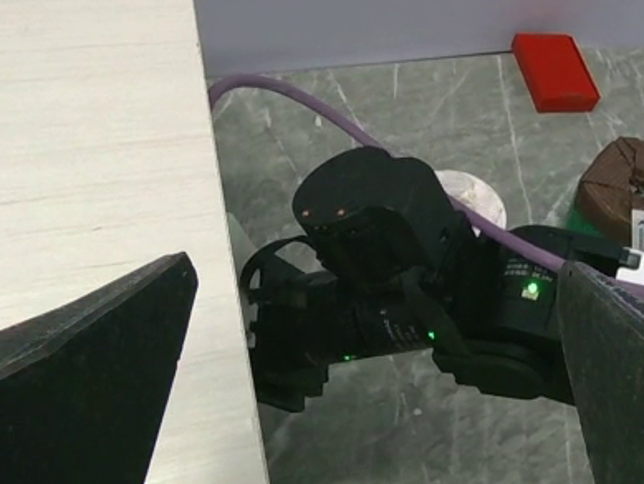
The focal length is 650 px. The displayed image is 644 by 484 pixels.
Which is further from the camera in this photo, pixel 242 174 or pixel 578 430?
pixel 242 174

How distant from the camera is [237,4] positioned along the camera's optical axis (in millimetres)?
745

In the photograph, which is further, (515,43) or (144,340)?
(515,43)

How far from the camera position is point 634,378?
0.312 feet

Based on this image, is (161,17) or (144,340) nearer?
(144,340)

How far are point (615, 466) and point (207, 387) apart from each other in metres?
0.154

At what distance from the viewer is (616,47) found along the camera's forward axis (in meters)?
0.905

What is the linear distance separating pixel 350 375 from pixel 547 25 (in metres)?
0.565

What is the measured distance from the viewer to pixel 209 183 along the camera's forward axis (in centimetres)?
27.9

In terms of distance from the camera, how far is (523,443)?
1.898ft

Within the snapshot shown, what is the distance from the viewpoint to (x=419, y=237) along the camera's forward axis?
0.306 meters

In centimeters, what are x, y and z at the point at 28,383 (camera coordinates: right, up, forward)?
(-3.8, -1.9, 9.2)

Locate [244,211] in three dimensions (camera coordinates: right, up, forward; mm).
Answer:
(-80, 33, 696)

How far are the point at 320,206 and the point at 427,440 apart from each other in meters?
0.333

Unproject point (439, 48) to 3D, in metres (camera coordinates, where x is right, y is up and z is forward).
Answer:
(0.160, 0.263, 0.858)

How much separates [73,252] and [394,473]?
0.391 m

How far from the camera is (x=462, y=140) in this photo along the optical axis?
77.5 cm

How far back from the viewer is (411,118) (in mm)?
788

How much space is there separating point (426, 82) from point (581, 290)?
0.741 m

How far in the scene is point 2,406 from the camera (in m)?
0.087

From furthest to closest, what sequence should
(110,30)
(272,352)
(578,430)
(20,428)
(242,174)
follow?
(242,174) > (578,430) > (272,352) > (110,30) > (20,428)

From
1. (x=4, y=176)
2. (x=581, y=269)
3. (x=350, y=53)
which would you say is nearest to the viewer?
(x=581, y=269)

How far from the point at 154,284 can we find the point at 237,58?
728 mm
